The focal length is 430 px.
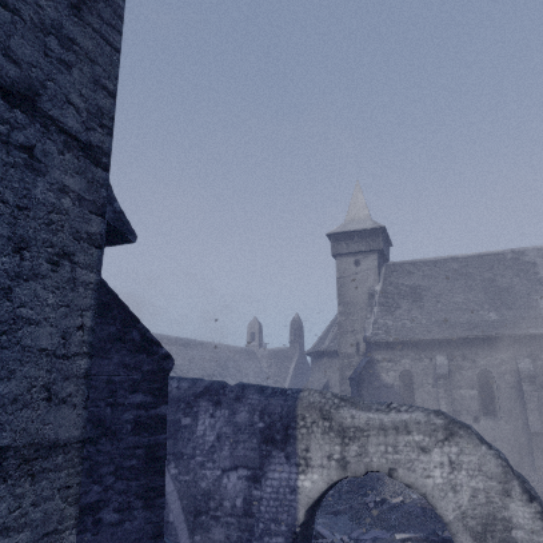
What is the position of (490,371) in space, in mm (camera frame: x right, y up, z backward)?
(12481, -5705, -23051)

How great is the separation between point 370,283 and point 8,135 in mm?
27854

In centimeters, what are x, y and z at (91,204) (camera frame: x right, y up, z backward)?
(-150, 56, -379)

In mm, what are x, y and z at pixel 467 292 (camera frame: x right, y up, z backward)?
(12596, -1391, -26110)

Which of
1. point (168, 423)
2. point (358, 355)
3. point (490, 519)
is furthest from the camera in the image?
point (358, 355)

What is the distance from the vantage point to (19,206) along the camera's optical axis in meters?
3.19

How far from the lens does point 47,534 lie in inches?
123

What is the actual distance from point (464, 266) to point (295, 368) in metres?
25.6

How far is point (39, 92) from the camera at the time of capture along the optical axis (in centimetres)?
344

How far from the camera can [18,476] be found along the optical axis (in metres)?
2.97

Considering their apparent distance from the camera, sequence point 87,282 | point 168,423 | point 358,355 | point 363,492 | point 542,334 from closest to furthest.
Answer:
point 87,282 → point 168,423 → point 363,492 → point 542,334 → point 358,355

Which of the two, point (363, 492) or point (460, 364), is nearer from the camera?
point (363, 492)

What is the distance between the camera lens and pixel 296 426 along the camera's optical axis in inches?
324

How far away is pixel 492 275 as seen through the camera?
26494mm

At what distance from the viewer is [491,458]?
649cm

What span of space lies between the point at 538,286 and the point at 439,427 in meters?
22.2

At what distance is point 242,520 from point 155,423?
3.28m

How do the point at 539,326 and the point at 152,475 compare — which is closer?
the point at 152,475

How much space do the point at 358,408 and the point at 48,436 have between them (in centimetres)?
593

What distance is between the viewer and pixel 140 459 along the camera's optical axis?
647 cm

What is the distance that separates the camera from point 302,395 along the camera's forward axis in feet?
28.1

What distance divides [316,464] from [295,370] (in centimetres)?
4124

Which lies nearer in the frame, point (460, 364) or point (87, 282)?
point (87, 282)
